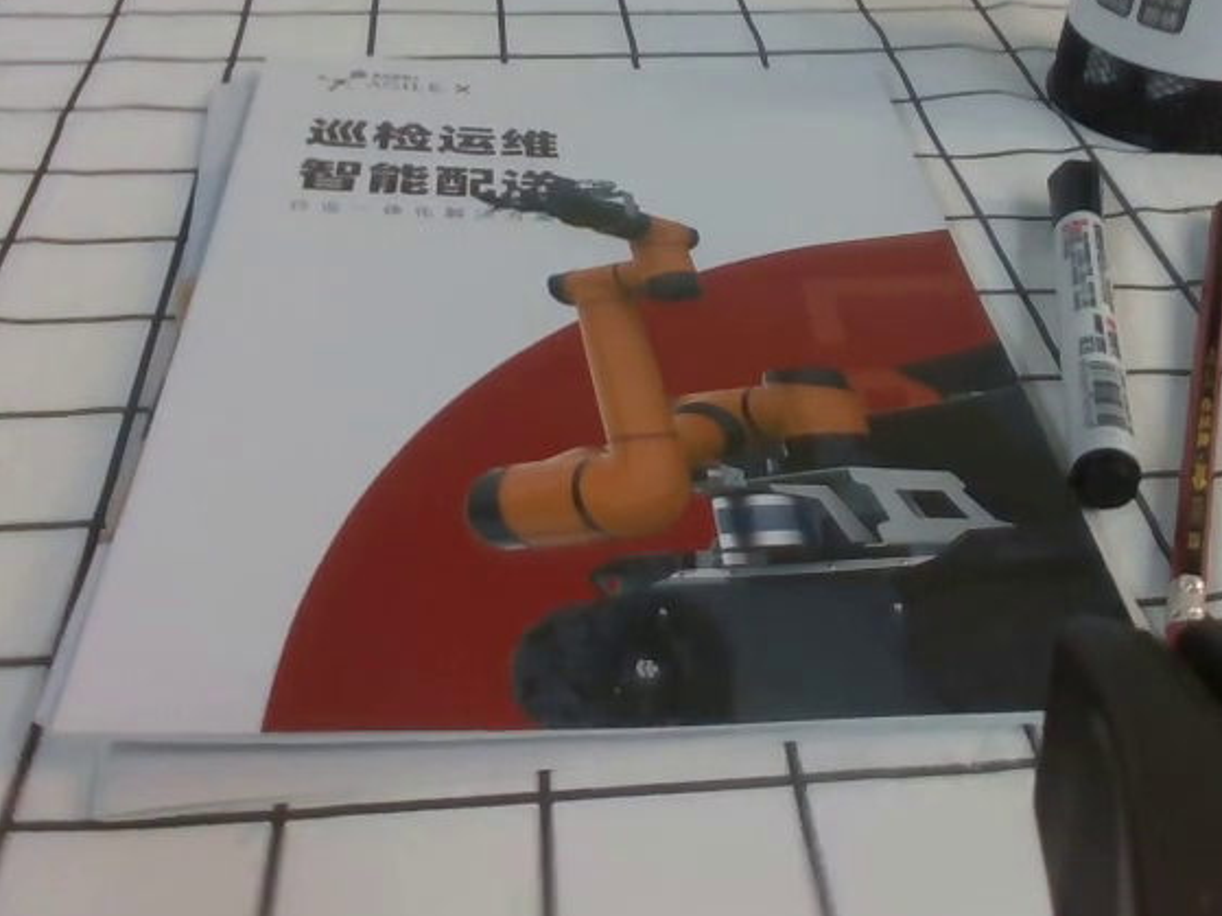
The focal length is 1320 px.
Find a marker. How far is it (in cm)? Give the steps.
Pixel: (1096, 329)
Opposite edges: (1061, 337), (1117, 333)
Apparent size = √((1117 - 1061)² + (337 - 333)²) = 56 px
True size ≈ 1.4 cm
Depth = focal length · true size / apparent size = 1320 · 1.4 / 56 = 33.0 cm
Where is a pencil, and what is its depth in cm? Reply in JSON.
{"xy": [1201, 412], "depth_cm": 33.4}
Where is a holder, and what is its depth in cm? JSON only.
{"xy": [1212, 31], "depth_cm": 42.1}
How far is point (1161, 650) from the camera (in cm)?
10.6
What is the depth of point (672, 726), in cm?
25.5
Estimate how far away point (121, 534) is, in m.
0.286
